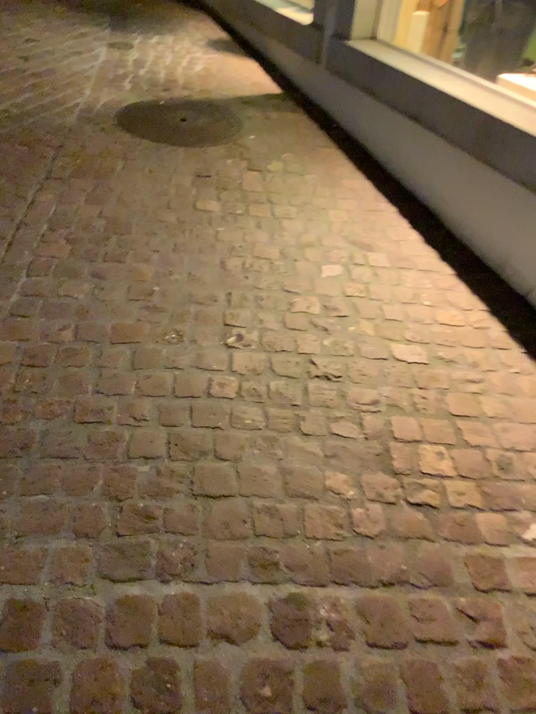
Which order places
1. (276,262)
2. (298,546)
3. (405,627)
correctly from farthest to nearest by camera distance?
(276,262), (298,546), (405,627)

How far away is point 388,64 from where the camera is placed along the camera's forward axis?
9.45 feet

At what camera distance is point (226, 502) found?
4.64 ft

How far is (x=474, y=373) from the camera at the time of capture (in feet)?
6.30

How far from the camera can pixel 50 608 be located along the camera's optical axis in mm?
1180

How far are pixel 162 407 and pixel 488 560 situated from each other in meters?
0.91

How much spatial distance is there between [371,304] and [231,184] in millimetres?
998

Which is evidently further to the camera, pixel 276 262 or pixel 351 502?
pixel 276 262

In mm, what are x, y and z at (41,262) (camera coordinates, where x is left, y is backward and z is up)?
(801, -2102, 311)

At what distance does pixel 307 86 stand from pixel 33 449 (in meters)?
2.93

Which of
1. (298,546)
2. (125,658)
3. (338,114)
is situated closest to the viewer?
(125,658)

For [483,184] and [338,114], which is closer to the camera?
[483,184]

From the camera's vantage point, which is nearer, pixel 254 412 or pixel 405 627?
pixel 405 627

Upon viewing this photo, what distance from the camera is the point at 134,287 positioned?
2037 mm

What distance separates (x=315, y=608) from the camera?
4.07 feet

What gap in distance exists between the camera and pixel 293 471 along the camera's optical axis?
4.96 feet

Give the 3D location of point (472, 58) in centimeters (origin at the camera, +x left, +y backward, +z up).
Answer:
(-106, -306, 151)

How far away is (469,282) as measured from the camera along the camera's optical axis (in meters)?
2.31

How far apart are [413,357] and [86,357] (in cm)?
103

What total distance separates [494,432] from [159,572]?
1.04m

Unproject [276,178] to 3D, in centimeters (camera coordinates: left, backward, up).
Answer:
(-4, -281, 81)

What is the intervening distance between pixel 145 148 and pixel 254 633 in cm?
244

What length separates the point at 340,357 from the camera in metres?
1.88
